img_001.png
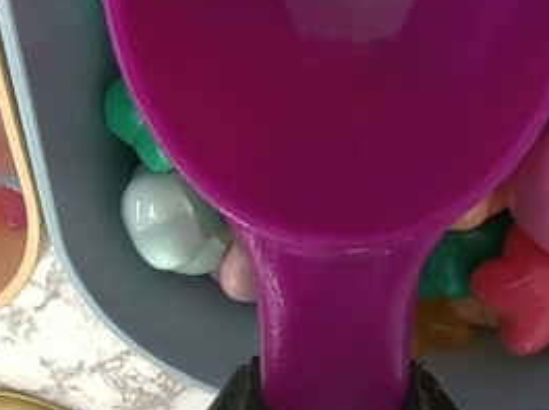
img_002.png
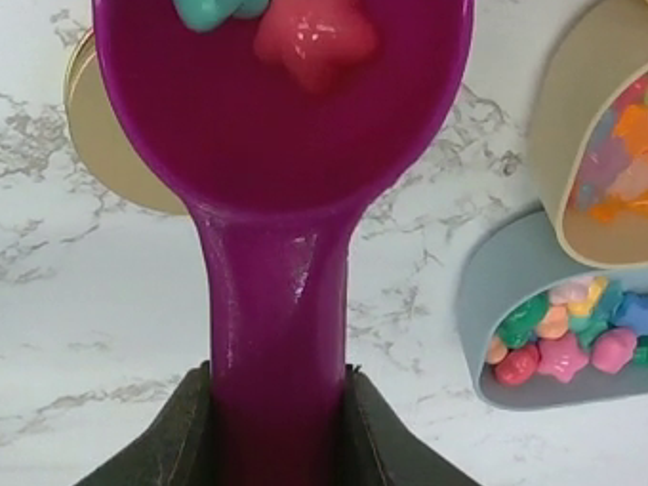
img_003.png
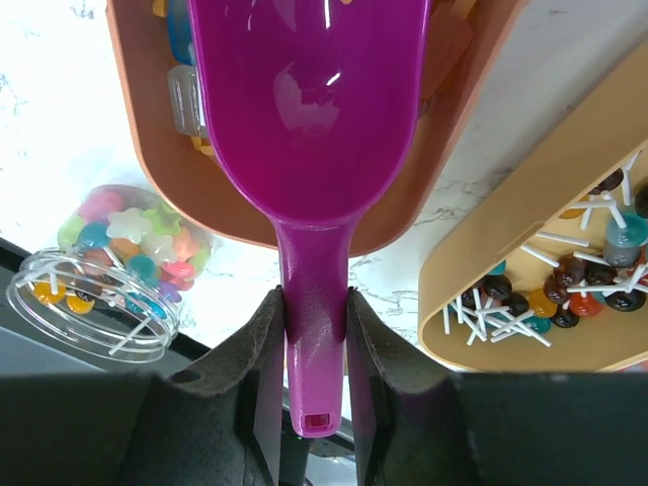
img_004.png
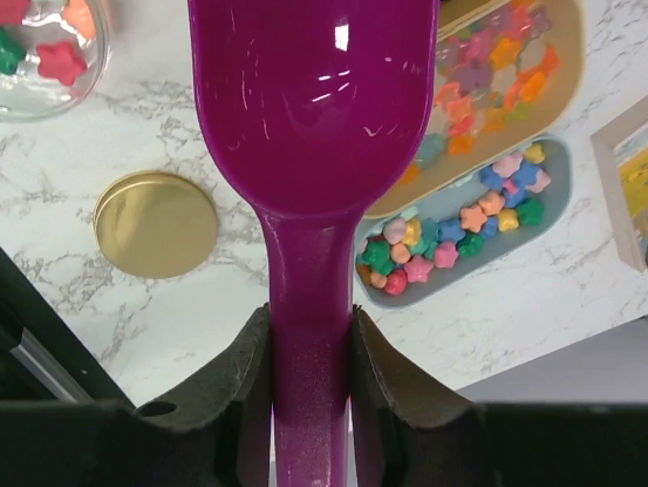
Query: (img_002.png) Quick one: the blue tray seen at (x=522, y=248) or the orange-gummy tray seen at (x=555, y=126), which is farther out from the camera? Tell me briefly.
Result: Farther: the blue tray
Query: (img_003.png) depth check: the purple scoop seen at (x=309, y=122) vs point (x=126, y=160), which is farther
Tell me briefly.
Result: That would be point (x=126, y=160).
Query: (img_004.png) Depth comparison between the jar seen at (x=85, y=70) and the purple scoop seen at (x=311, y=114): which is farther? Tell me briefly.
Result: Looks like the jar.
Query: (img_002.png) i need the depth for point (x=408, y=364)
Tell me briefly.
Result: About 397 mm from the camera.
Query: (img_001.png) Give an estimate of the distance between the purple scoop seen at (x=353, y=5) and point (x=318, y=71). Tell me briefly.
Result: Around 10 mm, point to point.
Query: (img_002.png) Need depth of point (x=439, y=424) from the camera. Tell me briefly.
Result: About 450 mm from the camera.
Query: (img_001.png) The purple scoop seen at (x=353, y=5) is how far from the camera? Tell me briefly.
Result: That's 110 mm.
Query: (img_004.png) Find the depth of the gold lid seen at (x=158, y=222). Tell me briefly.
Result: The camera is 319 mm from the gold lid seen at (x=158, y=222).
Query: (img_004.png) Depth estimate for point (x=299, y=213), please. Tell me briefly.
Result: I'd say 112 mm.
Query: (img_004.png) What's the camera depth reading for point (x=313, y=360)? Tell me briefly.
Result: 124 mm, roughly.
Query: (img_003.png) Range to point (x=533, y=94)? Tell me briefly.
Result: Point (x=533, y=94) sits about 146 mm away.
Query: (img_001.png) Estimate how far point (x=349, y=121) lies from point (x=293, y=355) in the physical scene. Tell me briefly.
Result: 35 mm or so.
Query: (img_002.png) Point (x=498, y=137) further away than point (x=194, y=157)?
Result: Yes.
